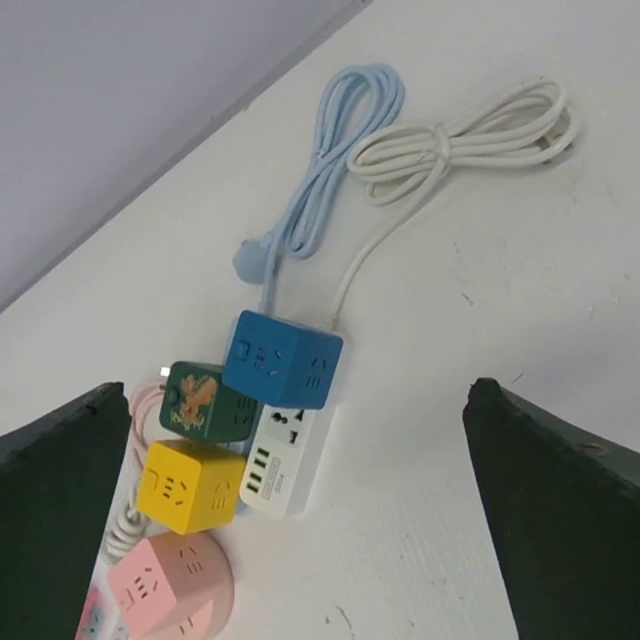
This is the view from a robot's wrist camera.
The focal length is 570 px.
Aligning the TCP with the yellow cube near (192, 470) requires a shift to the left.
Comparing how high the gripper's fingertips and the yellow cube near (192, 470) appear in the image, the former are higher.
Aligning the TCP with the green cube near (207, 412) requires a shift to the left.
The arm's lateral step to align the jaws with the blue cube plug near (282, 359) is 9 mm to the left.
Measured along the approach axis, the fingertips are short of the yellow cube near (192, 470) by 116 mm.
